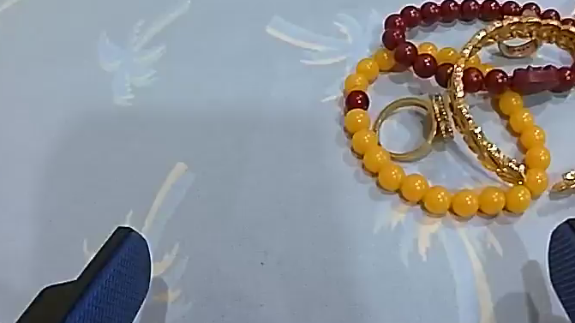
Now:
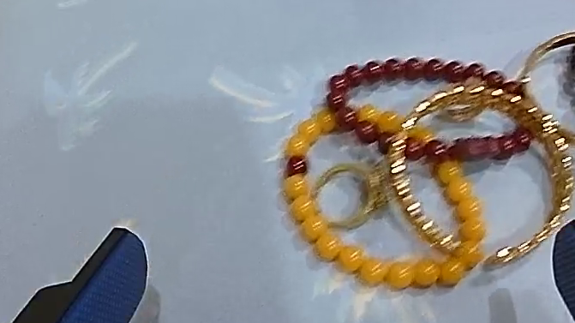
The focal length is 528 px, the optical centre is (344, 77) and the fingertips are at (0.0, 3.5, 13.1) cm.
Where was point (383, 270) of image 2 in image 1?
[447, 199]
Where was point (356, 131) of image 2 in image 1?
[416, 66]
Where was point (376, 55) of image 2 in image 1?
out of view
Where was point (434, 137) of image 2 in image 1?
[494, 68]
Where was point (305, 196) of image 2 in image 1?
[366, 130]
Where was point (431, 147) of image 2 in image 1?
[492, 77]
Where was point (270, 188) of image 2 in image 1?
[329, 125]
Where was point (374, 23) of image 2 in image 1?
out of view
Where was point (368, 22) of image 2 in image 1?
out of view
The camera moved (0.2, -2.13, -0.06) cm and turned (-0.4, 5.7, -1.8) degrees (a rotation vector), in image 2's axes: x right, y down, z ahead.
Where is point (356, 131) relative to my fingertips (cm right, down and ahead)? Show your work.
In image 1: (416, 66)
Lens distortion: small
With the camera's turn undone = (416, 66) rotated by (0.4, -5.7, 1.8) degrees = (363, 64)
Disparity in y = 64 - 131 = -67 px
Pixels from centre = 64 - 77 = -13 px
Depth = (focal length * move down - pixels from centre * move ahead) / disparity = (528 * (-2.13) - (-13) * (-0.06)) / (-67) = (-1124.64 - 0.78) / (-67) = -1125.42 / (-67) = 16.8 cm
Right of the camera = (x - centre x) * depth / focal length = (356 - 344) * 16.8 / 528 = 0.4 cm
Down from the camera = (y - centre y) * depth / focal length = (131 - 77) * 16.8 / 528 = 1.7 cm
From the fingertips = (right, down, depth) - fingertips = (0.4, 1.7, 16.8) - (0.0, 3.5, 13.1) = (0.4, -1.8, 3.7) cm
Is that point where the fingertips would close? no
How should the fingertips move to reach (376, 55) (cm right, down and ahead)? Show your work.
In image 1: out of view, so can't triangulate
Depth ≈ 19.9 cm
Right of the camera = (x - centre x) * depth / focal length = (376 - 344) * 19.9 / 528 = 1.2 cm
Down from the camera = (y - centre y) * depth / focal length = (55 - 77) * 19.9 / 528 = -0.8 cm
From the fingertips = (right, down, depth) - fingertips = (1.2, -0.8, 19.9) - (0.0, 3.5, 13.1) = (1.2, -4.3, 6.8) cm
Is that point where the fingertips would close? no
